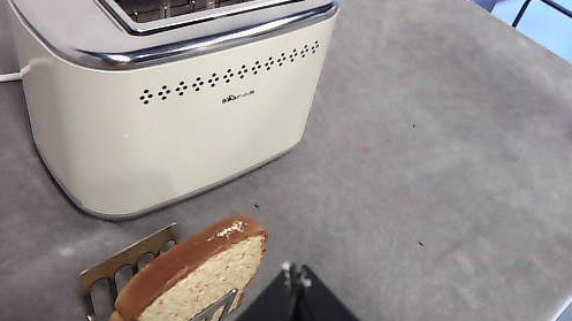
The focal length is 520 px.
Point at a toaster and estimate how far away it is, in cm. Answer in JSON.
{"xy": [167, 74], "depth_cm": 35.9}
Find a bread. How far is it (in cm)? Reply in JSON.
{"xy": [190, 287], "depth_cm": 29.2}
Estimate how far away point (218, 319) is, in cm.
40.3
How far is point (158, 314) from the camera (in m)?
0.291
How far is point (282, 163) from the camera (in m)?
0.554
